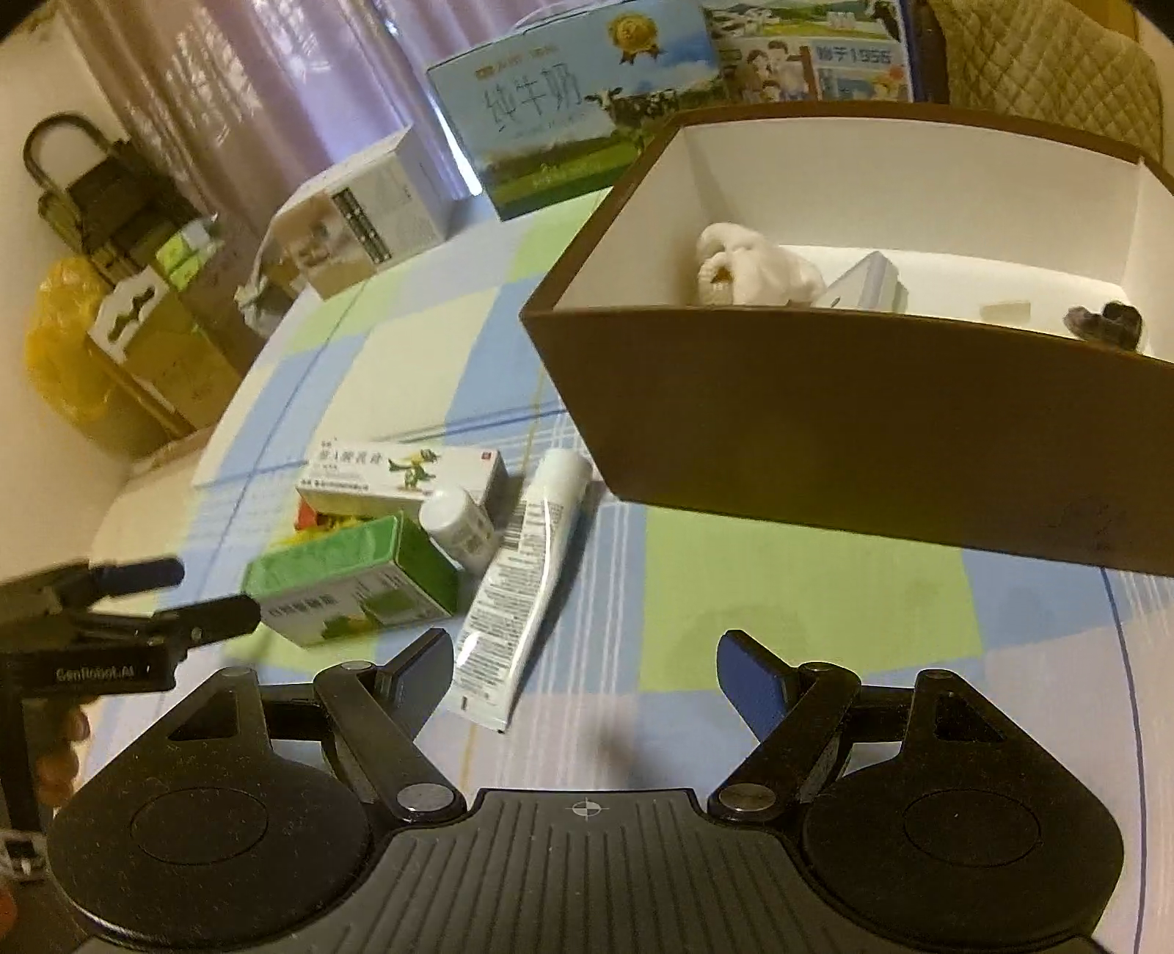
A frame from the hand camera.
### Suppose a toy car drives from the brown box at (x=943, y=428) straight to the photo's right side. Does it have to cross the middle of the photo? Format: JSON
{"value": "no"}

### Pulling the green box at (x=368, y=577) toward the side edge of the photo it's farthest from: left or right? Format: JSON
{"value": "right"}

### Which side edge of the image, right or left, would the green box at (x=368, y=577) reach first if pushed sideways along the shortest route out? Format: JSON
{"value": "left"}

